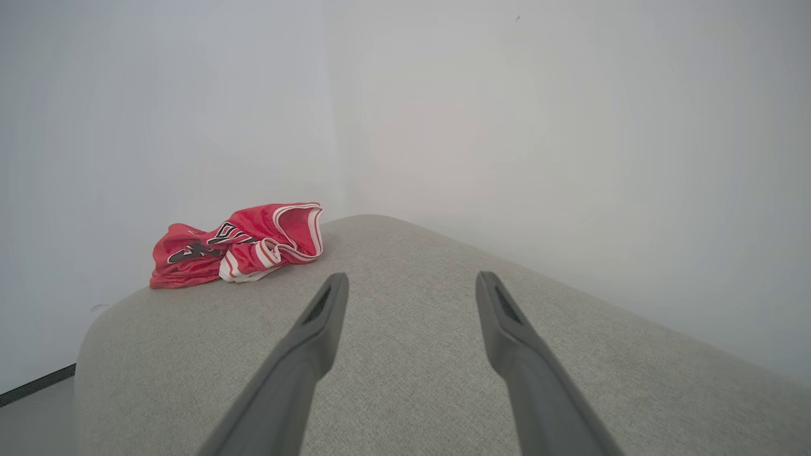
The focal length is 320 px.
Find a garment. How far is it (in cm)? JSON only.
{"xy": [268, 236], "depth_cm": 45.1}
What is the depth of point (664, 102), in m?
0.397
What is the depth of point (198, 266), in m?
0.430
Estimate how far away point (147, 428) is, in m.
0.259
